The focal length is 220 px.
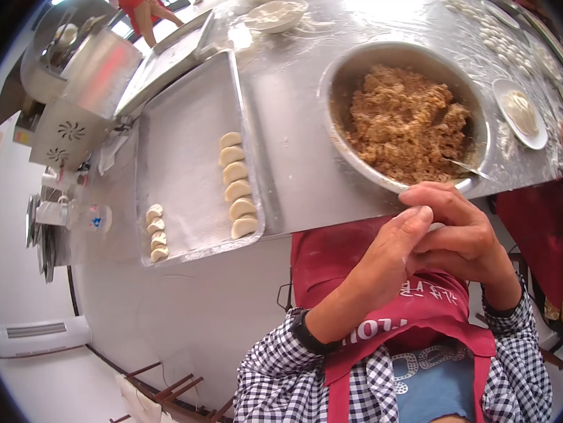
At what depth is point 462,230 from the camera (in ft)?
0.451

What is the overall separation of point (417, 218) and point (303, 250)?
28.2 centimetres

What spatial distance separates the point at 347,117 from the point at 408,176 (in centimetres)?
14.2

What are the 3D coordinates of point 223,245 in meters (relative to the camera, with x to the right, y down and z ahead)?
(-0.096, 0.056, 0.345)

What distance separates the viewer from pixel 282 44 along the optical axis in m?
0.421

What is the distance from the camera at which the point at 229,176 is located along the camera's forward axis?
38.5 centimetres

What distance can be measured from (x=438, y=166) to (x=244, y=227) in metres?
0.337

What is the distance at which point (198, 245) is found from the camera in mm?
414

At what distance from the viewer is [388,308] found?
245 millimetres

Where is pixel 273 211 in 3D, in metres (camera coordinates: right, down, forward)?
(-0.016, 0.001, 0.419)

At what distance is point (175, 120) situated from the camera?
48.5 cm

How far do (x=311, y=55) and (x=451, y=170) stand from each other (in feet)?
1.235

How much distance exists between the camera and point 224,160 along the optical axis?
392 millimetres

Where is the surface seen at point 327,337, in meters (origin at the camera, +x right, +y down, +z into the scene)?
(0.048, 0.133, 0.198)

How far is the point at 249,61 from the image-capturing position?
1.445ft

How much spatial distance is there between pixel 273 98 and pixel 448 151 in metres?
0.347

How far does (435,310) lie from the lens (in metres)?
0.219
